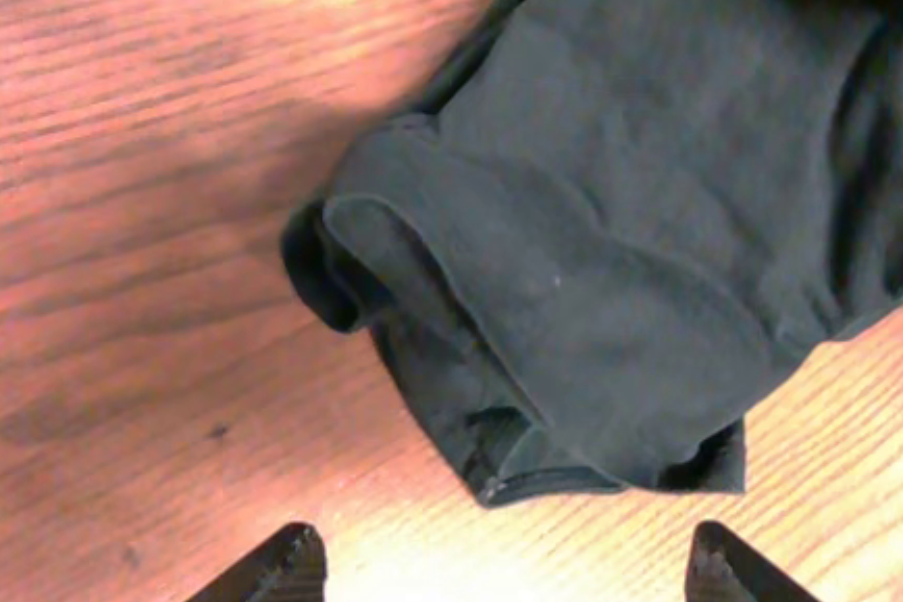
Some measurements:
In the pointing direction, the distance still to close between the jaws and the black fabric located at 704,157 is 0.147 meters.
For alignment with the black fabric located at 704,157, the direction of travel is right.
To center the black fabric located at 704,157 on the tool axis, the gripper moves 0.068 meters to the right and 0.023 meters up.
